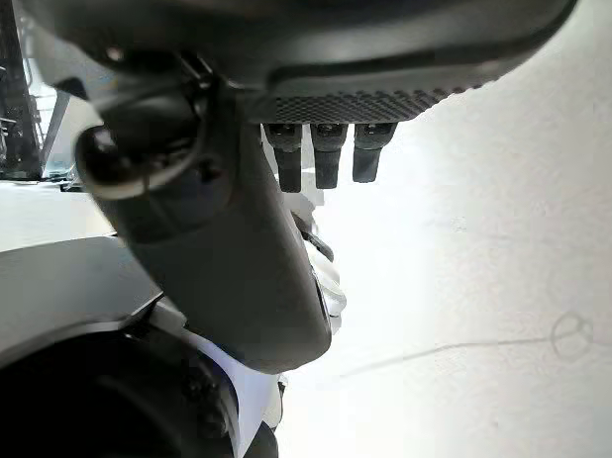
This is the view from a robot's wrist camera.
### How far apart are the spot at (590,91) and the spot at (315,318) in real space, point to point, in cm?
20.1 cm

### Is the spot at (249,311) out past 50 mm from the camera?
yes

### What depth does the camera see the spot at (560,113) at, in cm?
17.7 cm

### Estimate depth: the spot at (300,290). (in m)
0.112 m

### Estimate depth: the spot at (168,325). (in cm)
11.3 cm

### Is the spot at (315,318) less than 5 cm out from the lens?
no

